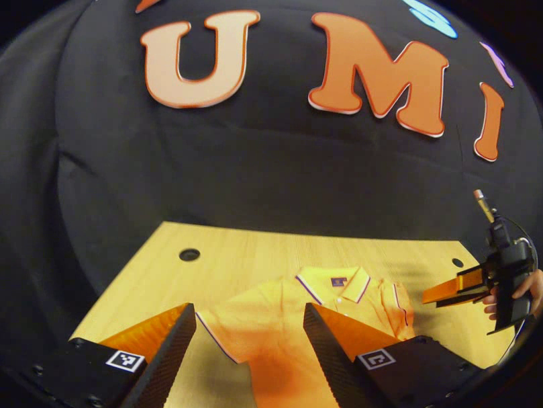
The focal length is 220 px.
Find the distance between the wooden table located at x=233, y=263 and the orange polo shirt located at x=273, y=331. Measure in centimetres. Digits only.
22.3
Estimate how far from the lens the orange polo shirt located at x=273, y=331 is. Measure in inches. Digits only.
12.7
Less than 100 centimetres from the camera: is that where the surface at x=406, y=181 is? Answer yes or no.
yes
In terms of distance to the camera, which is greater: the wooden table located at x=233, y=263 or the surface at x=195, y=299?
wooden table located at x=233, y=263
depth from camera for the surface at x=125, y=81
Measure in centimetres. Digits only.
37.1
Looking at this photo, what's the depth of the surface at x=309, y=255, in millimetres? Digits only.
551
